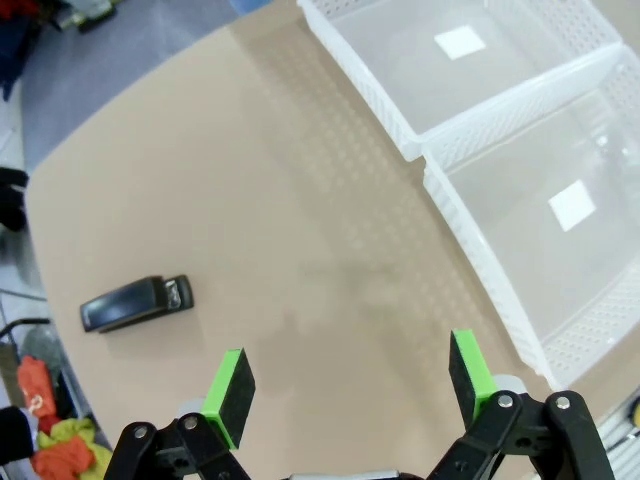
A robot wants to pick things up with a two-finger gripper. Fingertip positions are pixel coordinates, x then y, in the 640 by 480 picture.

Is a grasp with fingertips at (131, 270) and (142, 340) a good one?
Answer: Yes

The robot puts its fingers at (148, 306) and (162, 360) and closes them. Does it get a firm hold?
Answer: No

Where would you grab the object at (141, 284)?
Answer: [[124, 281], [137, 333]]

